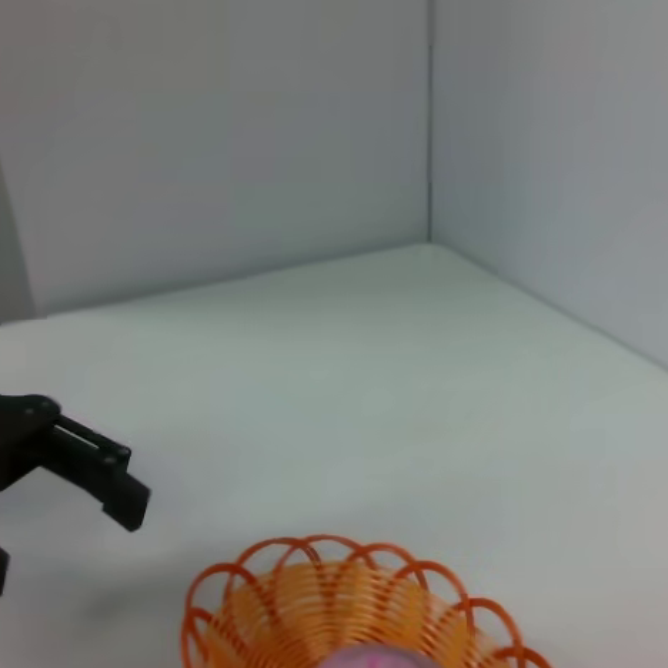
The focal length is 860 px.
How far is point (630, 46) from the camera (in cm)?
58.3
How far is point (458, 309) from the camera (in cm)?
71.9
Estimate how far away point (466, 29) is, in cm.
74.8
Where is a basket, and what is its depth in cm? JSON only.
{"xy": [280, 607], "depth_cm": 39.3}
